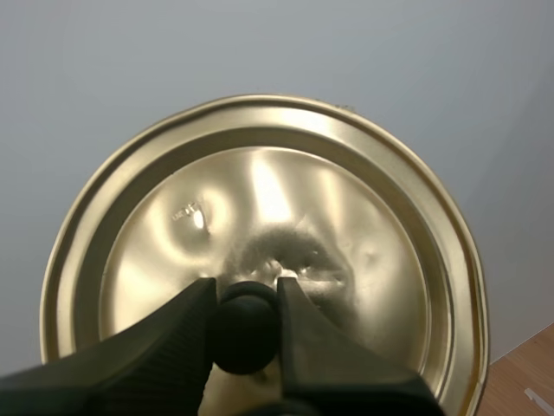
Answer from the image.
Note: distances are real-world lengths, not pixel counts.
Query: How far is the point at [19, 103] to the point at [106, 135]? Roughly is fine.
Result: Around 65 mm
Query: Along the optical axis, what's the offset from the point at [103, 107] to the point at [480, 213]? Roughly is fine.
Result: Around 166 mm
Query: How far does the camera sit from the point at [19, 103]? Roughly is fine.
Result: Around 266 mm
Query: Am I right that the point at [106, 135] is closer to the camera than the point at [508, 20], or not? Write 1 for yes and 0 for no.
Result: 1
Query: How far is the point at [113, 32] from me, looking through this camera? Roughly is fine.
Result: Around 269 mm
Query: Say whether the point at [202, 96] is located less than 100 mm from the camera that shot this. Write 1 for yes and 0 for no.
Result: 0
